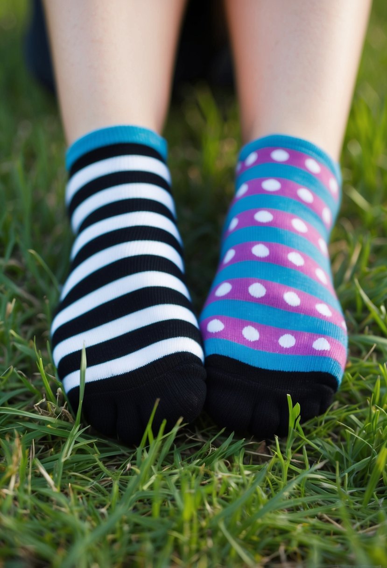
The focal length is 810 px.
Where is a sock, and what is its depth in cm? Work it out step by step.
Position in the image: (126, 289)
Edge pixels: (115, 128), (137, 442)
Size in pixels = √((137 − 115)² + (442 − 128)²) = 315 px
Actual size ≈ 19.0 cm
Distance = focal length × actual size ÷ size in pixels = 810 × 19.0 ÷ 315 = 48.9 cm
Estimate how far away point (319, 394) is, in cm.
47.3
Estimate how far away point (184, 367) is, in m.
0.460
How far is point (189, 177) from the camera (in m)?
0.671
